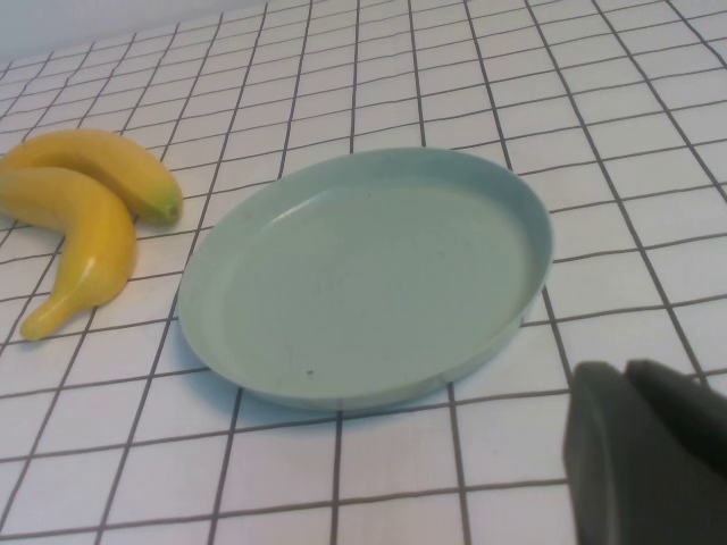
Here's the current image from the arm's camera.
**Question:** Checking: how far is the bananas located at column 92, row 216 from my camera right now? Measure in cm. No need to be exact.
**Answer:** 39

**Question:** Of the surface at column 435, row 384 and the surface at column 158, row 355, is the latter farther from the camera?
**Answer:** yes

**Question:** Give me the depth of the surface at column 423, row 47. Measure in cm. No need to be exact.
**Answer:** 54

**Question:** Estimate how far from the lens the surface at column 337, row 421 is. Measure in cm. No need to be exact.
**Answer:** 28

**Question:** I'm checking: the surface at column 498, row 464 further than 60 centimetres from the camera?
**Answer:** no

